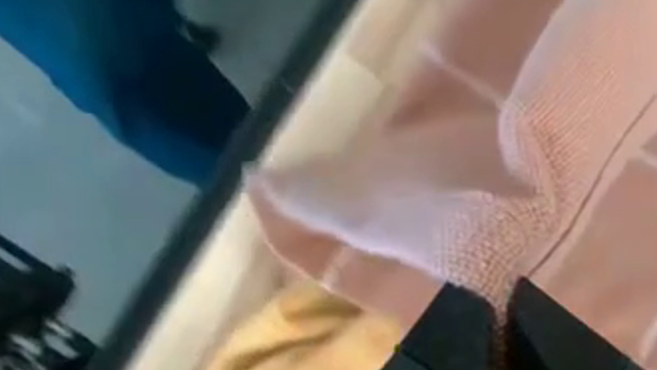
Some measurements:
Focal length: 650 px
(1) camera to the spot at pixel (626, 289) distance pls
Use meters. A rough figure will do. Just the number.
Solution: 0.34
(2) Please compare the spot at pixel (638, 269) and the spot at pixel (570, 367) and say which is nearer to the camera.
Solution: spot at pixel (570, 367)
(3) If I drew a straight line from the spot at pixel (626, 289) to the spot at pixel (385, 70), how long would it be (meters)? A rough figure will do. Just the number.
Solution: 0.18
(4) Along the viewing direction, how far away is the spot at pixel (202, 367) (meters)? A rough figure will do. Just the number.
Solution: 0.39
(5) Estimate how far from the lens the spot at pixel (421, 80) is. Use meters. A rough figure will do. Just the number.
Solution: 0.36
